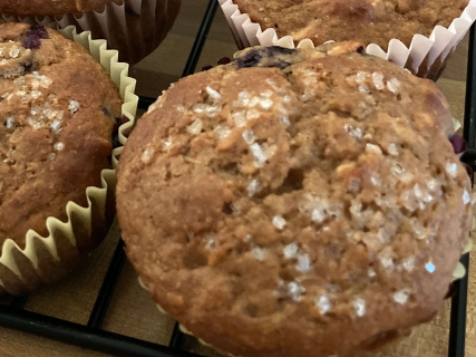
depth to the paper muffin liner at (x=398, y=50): 25 cm
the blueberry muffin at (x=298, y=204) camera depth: 21 cm
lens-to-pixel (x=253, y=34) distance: 26 cm
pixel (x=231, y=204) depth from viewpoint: 21 cm
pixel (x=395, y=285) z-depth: 20 cm
